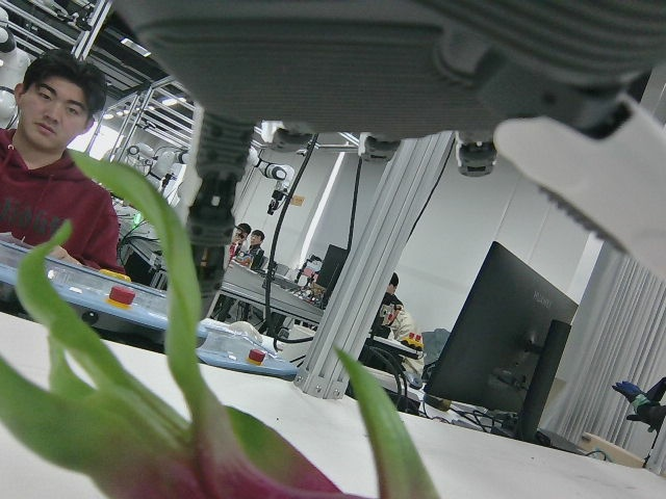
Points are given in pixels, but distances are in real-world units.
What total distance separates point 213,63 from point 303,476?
0.364ft

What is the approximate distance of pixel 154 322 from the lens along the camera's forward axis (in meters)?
0.59

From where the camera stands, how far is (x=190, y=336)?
0.392 ft

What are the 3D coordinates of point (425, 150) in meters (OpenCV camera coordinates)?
(0.116, -0.124, 0.614)

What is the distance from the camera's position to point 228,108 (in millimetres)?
98

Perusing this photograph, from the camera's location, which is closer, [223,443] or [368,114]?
[368,114]

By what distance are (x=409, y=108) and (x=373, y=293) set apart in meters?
0.53

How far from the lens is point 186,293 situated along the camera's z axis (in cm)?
12.0

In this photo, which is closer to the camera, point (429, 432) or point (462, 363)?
point (429, 432)

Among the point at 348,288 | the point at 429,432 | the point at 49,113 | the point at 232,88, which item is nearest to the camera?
the point at 232,88

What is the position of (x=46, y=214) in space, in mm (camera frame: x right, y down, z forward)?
(-740, -84, 1232)

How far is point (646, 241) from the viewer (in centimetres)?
8.2

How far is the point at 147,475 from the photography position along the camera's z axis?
0.11 m

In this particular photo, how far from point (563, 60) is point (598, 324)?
2326mm

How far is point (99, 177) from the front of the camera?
0.14 meters

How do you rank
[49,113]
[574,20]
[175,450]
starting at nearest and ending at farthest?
[574,20]
[175,450]
[49,113]

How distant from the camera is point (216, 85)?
0.09 metres

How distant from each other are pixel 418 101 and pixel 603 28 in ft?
0.11

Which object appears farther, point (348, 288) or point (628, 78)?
point (348, 288)

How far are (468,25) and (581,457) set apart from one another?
47.49 inches

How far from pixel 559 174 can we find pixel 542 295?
1.10 meters

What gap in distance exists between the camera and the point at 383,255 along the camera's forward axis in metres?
0.61

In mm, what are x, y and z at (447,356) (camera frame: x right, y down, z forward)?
(214, 205, 907)
